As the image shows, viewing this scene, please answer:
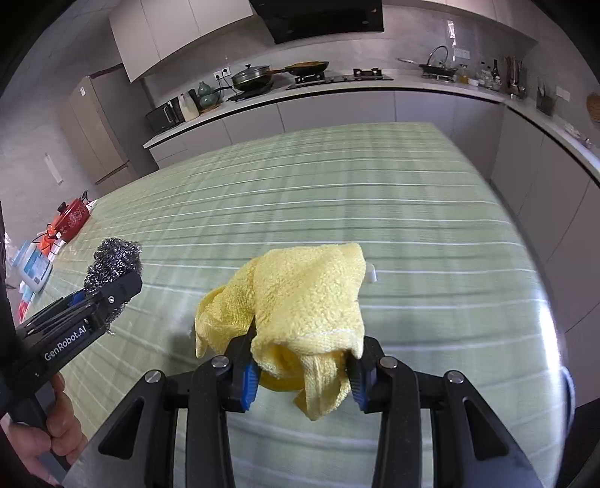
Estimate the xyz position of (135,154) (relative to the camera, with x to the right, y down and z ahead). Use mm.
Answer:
(-1498, -944, 1506)

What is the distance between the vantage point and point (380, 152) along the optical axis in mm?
301

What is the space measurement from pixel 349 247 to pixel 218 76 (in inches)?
86.82

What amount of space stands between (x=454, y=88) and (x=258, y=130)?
4.409 ft

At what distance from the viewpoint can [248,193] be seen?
300mm

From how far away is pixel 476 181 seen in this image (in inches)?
8.75

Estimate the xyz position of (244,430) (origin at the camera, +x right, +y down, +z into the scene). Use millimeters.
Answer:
(-38, 114, 118)

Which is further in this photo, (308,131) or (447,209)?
(308,131)

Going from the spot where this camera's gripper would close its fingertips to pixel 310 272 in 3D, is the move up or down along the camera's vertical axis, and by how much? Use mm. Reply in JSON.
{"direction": "up", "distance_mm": 31}

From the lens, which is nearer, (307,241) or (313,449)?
(313,449)

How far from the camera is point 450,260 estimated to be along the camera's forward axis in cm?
16.6

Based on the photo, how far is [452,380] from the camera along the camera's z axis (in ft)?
0.199

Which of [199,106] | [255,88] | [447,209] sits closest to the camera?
[447,209]

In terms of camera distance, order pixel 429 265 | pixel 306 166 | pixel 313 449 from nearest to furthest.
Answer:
pixel 313 449 → pixel 429 265 → pixel 306 166

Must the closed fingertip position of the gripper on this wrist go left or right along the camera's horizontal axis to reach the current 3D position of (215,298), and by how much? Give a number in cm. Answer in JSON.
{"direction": "left", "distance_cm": 5.2}

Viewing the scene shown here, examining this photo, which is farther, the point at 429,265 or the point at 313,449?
the point at 429,265

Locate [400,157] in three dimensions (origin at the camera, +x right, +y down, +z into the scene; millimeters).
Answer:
(140, -145, 284)

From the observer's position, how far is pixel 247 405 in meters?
0.064

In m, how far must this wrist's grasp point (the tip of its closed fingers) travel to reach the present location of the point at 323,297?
0.048

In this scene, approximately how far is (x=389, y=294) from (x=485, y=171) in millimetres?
1849

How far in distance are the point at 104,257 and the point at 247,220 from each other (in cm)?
16.4

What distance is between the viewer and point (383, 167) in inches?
10.78

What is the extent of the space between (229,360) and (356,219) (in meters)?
0.182

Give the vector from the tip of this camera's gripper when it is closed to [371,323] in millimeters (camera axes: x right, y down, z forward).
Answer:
(48, 8, 23)

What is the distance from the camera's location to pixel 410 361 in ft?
0.418

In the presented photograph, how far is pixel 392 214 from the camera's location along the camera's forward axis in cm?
21.5

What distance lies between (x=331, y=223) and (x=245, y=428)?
7.58 inches
